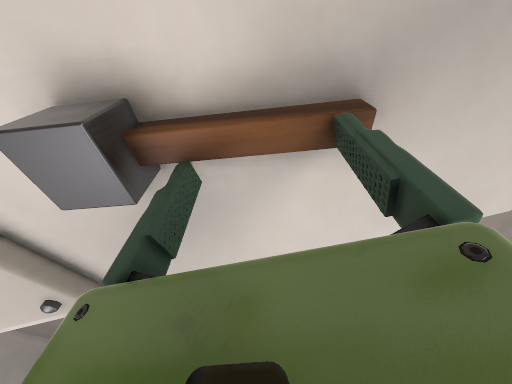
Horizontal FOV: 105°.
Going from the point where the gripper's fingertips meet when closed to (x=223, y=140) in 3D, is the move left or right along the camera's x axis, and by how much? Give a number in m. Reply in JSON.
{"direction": "left", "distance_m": 0.026}

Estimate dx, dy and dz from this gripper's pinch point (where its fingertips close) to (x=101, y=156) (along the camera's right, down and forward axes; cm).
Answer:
(-9.6, 0.7, -2.5)

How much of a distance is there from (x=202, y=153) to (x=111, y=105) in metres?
0.06

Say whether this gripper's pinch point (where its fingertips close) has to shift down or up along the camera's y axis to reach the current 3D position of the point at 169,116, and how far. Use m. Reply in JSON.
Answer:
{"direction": "up", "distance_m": 0.030}

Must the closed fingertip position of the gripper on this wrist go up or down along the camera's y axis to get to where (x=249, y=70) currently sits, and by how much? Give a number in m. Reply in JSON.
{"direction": "up", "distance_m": 0.054}

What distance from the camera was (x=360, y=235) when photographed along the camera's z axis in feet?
0.81

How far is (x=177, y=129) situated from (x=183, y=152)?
0.055 feet

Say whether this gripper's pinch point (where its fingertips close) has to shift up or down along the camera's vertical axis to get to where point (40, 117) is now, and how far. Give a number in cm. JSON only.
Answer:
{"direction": "up", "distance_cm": 1.8}

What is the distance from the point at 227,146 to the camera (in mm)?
141

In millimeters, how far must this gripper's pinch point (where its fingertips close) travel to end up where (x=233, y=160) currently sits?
42

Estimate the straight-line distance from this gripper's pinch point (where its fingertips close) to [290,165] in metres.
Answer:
0.05

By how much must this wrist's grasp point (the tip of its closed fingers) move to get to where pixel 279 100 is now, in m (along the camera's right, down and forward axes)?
(0.014, -0.039, 0.002)

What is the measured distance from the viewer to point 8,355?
293.7 cm

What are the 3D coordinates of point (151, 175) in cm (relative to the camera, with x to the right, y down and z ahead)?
(-8.8, -1.4, 16.5)

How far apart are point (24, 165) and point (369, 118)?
22.0 centimetres

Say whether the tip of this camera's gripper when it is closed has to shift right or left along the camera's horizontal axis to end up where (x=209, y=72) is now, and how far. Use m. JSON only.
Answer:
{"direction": "left", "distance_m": 0.035}

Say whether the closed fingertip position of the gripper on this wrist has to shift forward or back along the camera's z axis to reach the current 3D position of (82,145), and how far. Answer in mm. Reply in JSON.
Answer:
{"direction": "back", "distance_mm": 29}

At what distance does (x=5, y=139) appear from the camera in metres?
0.11

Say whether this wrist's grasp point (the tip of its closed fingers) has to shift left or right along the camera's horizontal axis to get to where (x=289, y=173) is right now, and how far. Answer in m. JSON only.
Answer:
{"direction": "right", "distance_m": 0.029}

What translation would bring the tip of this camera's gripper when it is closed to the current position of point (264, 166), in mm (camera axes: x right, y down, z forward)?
(5, 5, 39)
